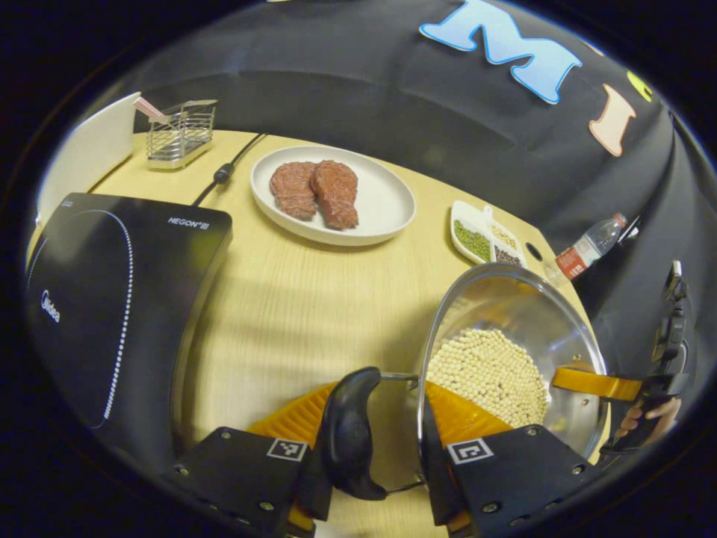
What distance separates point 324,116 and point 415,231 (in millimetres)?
331

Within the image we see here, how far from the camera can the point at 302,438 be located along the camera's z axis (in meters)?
0.072

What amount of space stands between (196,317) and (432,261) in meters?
0.254

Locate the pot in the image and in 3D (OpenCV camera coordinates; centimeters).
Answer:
(512, 351), at (17.3, 10.7, 21.5)

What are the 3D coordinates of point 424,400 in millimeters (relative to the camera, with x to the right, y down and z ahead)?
(32, 75, 101)

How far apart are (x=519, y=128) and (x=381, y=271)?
20.46 inches

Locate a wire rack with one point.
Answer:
[181,133]

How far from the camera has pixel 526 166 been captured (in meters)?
0.440

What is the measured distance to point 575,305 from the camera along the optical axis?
1.296 ft

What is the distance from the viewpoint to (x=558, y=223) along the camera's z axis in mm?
564

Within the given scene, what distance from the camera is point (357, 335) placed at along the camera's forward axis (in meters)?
0.187

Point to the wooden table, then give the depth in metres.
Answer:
[292,299], 0.189 metres

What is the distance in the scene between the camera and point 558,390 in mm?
177

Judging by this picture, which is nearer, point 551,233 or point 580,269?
point 580,269

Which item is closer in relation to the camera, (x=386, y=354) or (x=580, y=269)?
(x=386, y=354)

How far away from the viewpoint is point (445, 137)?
0.415m

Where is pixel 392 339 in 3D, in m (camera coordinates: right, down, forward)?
(0.028, 0.069, 0.195)

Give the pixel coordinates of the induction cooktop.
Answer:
[120,299]

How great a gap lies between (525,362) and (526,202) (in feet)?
1.771

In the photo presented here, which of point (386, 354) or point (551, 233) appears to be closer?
point (386, 354)

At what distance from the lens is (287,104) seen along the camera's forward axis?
35.1 centimetres
